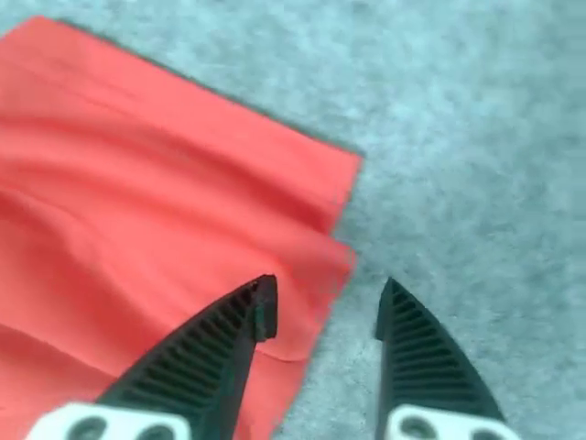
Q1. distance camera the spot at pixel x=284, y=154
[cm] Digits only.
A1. 13.2

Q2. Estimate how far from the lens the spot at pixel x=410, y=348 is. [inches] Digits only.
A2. 3.8

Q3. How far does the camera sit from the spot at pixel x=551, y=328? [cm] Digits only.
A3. 15.8

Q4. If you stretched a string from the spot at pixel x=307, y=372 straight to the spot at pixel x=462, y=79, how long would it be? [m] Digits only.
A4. 0.118

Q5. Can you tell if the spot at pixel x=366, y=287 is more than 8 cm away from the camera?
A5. Yes

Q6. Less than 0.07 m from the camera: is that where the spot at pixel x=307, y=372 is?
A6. No

